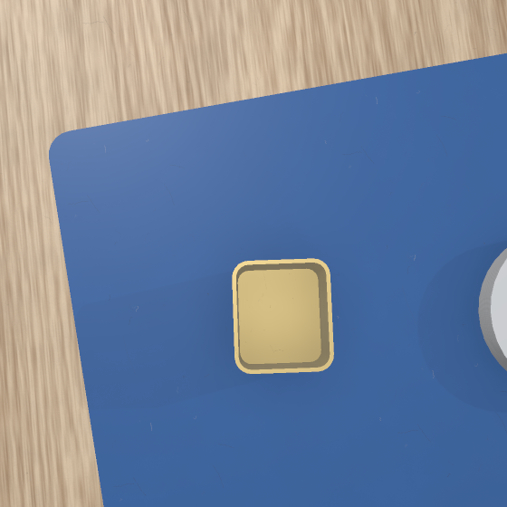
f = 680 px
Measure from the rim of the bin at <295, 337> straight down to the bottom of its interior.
Approx. 52 mm

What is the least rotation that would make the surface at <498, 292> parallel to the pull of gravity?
Approx. 90 deg

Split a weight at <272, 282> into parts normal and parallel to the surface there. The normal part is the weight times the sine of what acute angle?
Approx. 90 deg

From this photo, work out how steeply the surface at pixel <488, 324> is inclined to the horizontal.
Approx. 89 deg

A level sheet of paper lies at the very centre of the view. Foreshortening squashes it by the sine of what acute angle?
Approx. 84 deg

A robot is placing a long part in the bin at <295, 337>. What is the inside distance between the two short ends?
Approx. 64 mm

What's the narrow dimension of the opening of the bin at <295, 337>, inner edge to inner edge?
Approx. 56 mm

